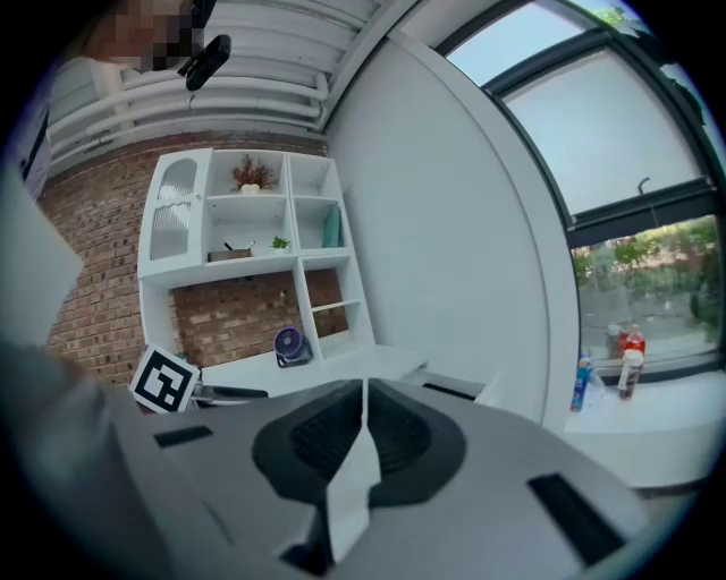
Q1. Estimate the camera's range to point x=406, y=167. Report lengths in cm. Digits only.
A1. 69.6

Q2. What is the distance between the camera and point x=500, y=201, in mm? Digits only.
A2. 440

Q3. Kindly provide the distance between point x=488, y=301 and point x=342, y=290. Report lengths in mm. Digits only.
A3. 758

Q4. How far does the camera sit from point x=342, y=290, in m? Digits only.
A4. 1.024

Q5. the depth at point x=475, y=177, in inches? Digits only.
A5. 19.0

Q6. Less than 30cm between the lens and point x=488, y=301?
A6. No

